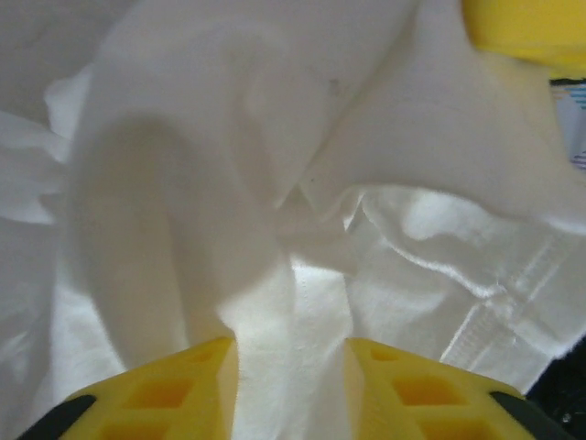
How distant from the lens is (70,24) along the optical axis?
0.950 feet

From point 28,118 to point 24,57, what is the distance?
0.056 meters

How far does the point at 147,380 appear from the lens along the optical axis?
0.071m

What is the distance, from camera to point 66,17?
29.0 cm

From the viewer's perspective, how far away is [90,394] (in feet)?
0.211

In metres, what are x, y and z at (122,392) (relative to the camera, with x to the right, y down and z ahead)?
(-0.030, 0.031, 0.065)

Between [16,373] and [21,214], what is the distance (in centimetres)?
8.5

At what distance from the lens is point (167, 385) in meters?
0.071

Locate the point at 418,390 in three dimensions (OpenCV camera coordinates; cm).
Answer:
(2.6, 3.4, 7.2)

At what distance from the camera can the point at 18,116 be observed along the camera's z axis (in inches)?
9.39

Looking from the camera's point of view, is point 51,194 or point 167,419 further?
point 51,194

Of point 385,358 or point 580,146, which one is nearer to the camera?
point 385,358

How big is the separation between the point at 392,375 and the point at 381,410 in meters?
0.010

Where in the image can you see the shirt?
(183, 183)

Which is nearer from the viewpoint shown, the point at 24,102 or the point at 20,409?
the point at 20,409

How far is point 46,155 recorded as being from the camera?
23.1 cm

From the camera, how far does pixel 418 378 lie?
71 mm
